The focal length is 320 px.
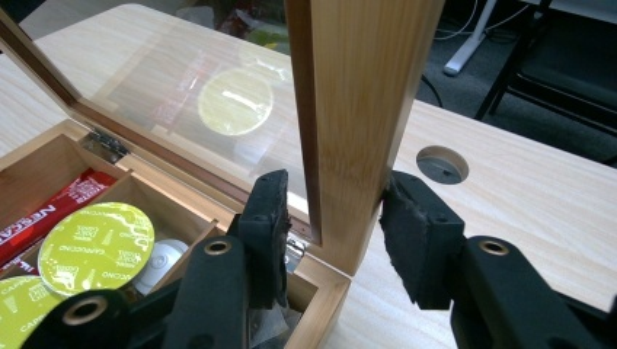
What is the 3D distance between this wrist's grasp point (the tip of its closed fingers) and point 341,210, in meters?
0.016

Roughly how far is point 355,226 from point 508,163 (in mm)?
278

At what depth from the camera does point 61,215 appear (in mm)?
198

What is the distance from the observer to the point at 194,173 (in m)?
0.187

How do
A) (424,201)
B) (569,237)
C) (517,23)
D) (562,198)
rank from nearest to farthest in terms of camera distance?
(424,201) → (569,237) → (562,198) → (517,23)

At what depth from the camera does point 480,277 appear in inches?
2.35

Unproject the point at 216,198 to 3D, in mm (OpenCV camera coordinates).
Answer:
(-53, 14, 184)

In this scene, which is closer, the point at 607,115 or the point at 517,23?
the point at 607,115

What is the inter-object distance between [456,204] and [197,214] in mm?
217

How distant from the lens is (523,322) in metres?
0.048

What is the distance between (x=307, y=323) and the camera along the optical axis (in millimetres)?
144

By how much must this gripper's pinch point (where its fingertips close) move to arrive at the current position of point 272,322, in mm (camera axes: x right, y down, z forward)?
(-26, 68, 45)

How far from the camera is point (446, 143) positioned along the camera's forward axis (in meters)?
0.326

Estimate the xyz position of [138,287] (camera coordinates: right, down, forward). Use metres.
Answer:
(-0.098, 0.066, 0.183)

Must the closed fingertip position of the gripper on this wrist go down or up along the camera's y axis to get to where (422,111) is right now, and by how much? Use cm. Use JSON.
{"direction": "up", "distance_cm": 7.8}

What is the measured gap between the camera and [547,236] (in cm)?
26.0

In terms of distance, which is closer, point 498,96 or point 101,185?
point 101,185

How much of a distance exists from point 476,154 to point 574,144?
4.209 feet

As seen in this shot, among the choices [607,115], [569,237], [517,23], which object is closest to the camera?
[569,237]

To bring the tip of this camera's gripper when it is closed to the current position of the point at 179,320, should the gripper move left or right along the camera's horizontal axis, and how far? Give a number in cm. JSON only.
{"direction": "left", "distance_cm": 2.9}

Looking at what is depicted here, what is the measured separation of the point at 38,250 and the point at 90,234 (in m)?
0.027

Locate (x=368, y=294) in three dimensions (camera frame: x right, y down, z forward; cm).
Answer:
(4.4, 8.6, 22.6)

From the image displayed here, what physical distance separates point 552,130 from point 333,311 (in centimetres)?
153.7

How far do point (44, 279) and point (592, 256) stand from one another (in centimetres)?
36.7

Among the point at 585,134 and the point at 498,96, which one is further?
the point at 585,134

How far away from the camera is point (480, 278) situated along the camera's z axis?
0.059 metres

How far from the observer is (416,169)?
0.303 m
